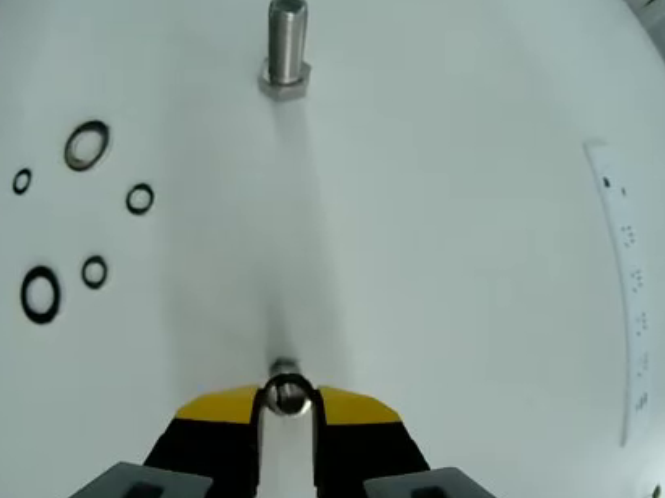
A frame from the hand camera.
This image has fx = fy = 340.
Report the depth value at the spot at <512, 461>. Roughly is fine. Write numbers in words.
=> seven inches
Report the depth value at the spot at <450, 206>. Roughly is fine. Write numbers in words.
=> eight inches
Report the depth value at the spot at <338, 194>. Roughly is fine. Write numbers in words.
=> seven inches
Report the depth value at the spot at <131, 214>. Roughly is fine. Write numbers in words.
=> six inches
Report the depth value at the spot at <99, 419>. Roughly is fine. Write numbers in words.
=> five inches
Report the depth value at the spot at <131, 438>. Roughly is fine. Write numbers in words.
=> six inches
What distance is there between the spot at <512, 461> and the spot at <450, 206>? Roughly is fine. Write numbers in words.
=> seven inches
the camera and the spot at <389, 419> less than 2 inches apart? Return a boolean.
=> false
